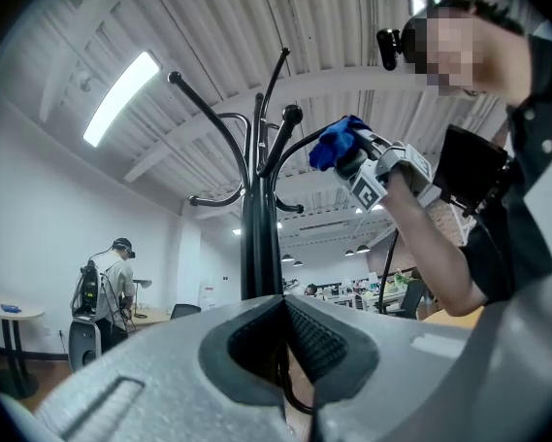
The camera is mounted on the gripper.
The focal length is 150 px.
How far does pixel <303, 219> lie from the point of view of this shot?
I'd estimate 172 in.
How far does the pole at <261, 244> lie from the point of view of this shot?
I'd estimate 7 in.
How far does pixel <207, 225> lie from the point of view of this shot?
I'd estimate 148 in.
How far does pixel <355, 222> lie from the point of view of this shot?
I'd estimate 175 in.
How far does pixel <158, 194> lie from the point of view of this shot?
I'd estimate 96 in.
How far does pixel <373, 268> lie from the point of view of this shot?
I'd estimate 172 in.
